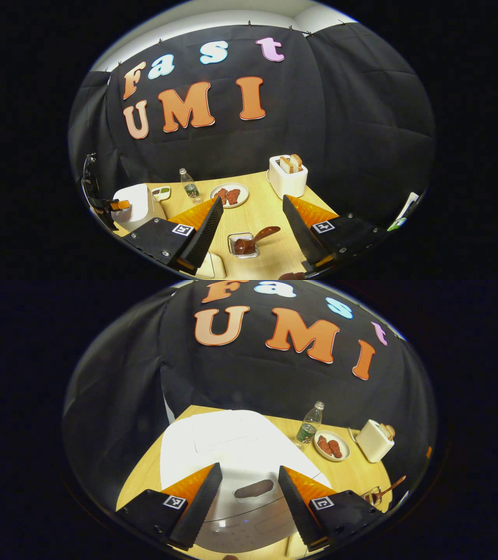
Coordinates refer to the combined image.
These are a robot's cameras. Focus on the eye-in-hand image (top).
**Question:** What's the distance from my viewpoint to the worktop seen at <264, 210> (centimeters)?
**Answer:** 44.5 cm

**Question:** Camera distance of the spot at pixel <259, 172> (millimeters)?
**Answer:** 856 mm

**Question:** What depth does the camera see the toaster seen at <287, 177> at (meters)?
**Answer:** 0.450 m

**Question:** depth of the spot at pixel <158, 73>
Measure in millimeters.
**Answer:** 543 mm

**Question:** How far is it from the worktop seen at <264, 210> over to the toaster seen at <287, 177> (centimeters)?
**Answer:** 18.5 cm

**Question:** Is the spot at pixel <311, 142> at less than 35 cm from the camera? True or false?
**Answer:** False

